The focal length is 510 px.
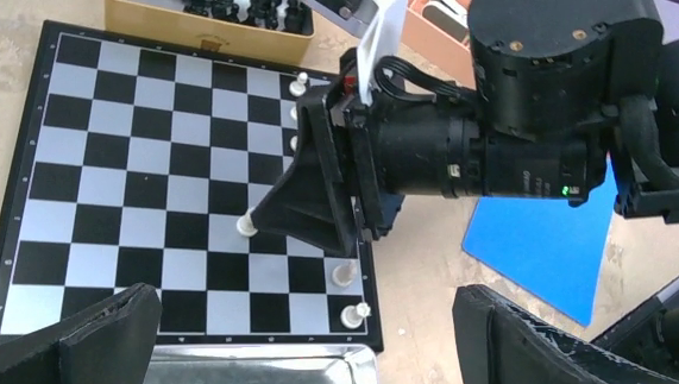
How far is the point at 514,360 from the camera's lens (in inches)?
4.14

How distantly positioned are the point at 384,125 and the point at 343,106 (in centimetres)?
2.9

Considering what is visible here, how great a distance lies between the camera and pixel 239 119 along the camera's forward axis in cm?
45.9

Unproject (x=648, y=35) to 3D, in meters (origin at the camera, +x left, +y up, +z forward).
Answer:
(-0.114, 0.058, 0.188)

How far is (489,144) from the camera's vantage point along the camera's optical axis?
0.26m

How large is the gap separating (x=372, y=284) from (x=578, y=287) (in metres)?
0.25

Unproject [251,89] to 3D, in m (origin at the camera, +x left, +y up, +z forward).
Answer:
(0.082, 0.095, 0.480)

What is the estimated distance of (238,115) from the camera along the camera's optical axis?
46.1 cm

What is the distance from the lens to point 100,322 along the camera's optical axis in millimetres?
109

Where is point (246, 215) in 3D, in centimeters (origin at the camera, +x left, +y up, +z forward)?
(7.4, -1.9, 41.0)

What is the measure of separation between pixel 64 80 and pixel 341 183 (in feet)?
0.89

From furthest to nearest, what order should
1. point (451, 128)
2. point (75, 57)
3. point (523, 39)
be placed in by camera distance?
point (75, 57) → point (451, 128) → point (523, 39)

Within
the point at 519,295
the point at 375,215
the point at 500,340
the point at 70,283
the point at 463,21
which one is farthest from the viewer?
the point at 463,21

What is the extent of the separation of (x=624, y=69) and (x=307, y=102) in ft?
0.47

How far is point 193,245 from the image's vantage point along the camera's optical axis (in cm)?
38.9

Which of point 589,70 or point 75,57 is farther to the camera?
point 75,57

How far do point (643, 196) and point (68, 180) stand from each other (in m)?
0.37

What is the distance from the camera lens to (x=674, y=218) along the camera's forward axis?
237 mm

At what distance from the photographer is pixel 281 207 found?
32.8cm

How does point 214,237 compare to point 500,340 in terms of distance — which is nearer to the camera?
point 500,340

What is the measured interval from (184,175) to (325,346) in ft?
0.58

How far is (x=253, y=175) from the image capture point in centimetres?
43.8
